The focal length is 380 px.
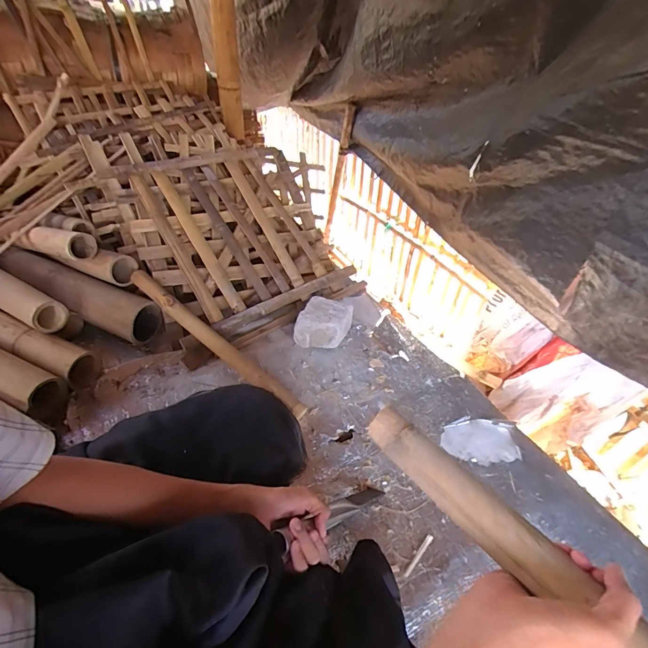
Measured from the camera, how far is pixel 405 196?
5.784 feet

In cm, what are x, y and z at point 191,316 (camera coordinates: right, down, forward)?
(-30.0, -1.7, 84.7)

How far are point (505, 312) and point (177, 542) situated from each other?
4.188ft

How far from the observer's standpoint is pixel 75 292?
0.838 meters

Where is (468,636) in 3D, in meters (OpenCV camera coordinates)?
(0.118, 0.255, 0.306)

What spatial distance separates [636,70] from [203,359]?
1.113 metres

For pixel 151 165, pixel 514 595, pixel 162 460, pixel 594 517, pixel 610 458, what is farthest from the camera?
pixel 610 458

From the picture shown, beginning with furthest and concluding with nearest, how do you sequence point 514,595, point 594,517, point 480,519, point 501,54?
point 501,54
point 594,517
point 480,519
point 514,595

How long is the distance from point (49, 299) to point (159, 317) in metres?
0.216

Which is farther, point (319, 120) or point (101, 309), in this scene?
point (319, 120)

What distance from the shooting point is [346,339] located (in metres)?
0.982

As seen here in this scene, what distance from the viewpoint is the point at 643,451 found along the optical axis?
1.200 metres

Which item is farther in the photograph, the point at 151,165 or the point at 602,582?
the point at 151,165

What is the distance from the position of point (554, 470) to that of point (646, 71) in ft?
2.717

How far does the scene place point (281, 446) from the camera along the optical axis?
0.568 metres

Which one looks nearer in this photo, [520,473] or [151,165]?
[520,473]

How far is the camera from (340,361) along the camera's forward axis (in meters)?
0.925

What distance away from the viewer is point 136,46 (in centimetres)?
126.4

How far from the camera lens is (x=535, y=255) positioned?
1096mm

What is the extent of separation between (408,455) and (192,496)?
272 millimetres

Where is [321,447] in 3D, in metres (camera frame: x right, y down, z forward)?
(-0.005, 0.242, 0.734)

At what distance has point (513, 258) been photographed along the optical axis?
1.179 metres

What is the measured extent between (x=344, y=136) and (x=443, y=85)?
80.0cm
